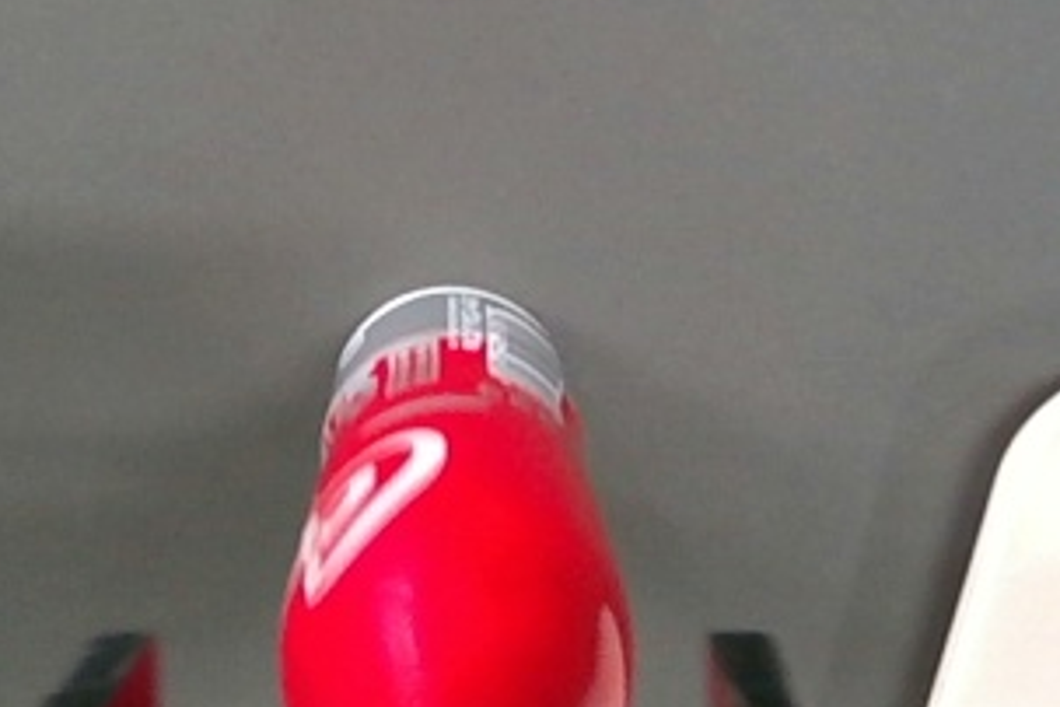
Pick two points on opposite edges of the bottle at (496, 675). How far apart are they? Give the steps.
Real size ≈ 3.9 cm
Endpoints: (281, 675), (631, 675)
Size in the image = 631 - 281 = 350 px
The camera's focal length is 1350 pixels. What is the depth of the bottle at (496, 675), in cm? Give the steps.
Distance = focal length * real size / size in the image = 1350 * 3.9 / 350 = 15.0 cm
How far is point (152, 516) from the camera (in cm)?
30.0
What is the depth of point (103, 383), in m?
0.291
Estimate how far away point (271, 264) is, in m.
0.287
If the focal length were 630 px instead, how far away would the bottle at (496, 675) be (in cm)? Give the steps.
Distance = focal length * real size / size in the image = 630 * 3.9 / 350 = 7.0 cm
